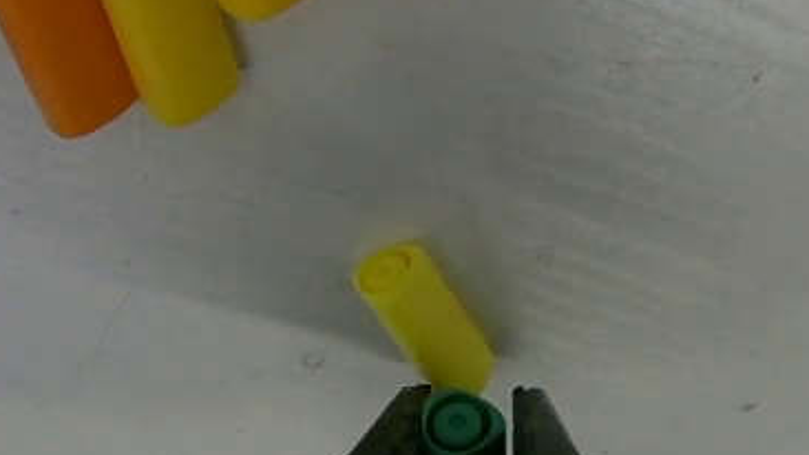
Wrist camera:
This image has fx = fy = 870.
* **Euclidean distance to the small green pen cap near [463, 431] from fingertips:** 1.8 cm
